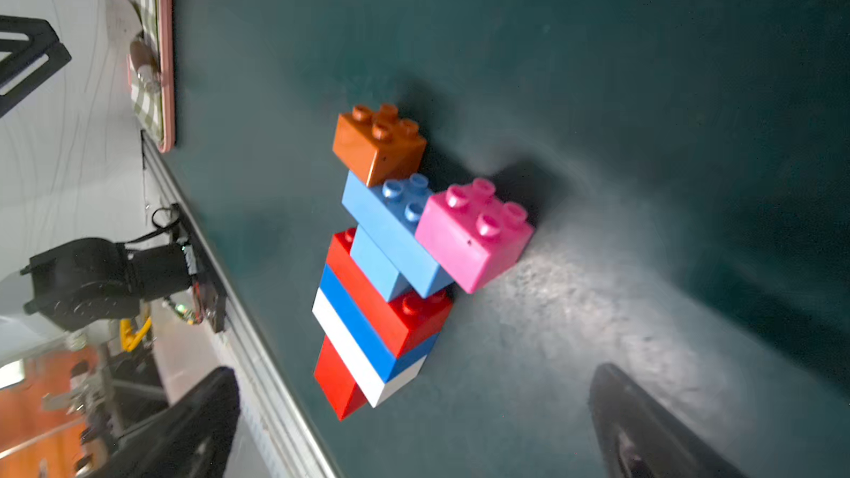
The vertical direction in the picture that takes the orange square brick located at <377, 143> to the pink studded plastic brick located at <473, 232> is down.
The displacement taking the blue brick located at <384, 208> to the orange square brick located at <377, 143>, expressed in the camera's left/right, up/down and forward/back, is 0.3 centimeters left, 2.7 centimeters up and 0.0 centimeters forward.
